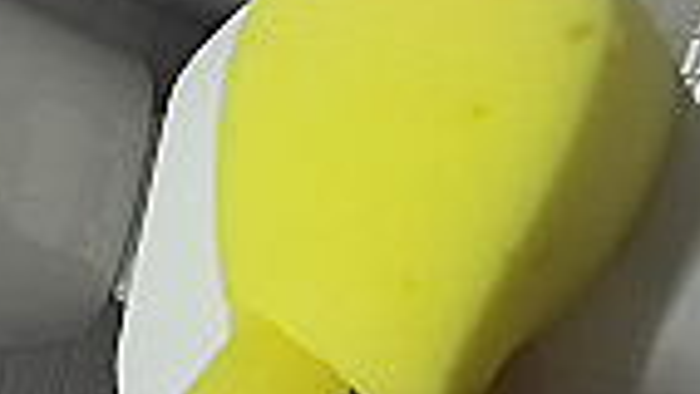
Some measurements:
So how far away from us is the surface at [105, 352] in this picture, in centimeters? -> 63.1 cm
Give me the range from the camera to the surface at [86, 224]. [centimeters] -> 41.7 cm
Is it the surface at [12, 219] or the surface at [115, 263] that's farther from the camera? -> the surface at [115, 263]
